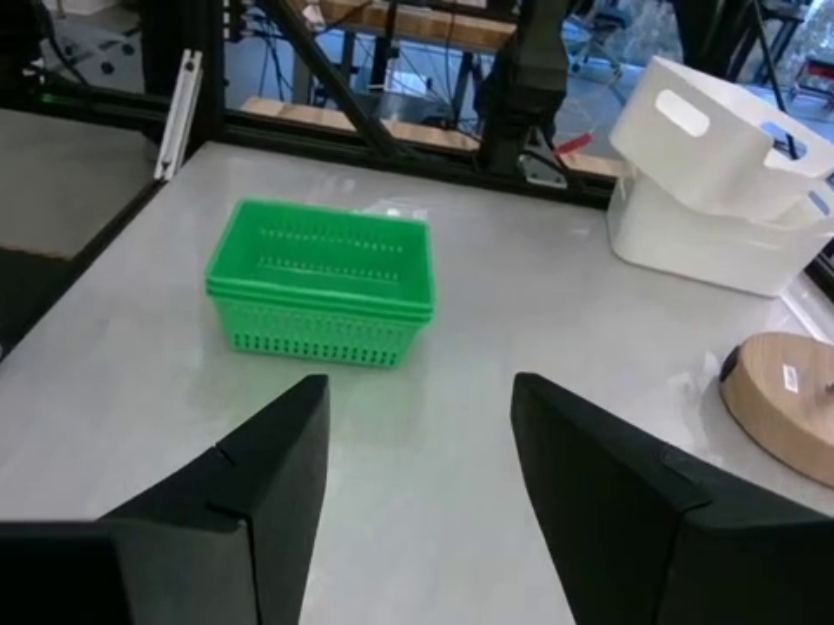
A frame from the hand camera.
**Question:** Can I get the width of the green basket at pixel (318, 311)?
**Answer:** approx. 15.2 cm

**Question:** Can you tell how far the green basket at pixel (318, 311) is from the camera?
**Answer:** approx. 37.1 cm

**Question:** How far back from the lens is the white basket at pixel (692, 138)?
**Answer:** approx. 50.8 cm

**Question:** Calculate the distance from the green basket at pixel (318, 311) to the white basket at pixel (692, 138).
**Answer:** approx. 38.4 cm

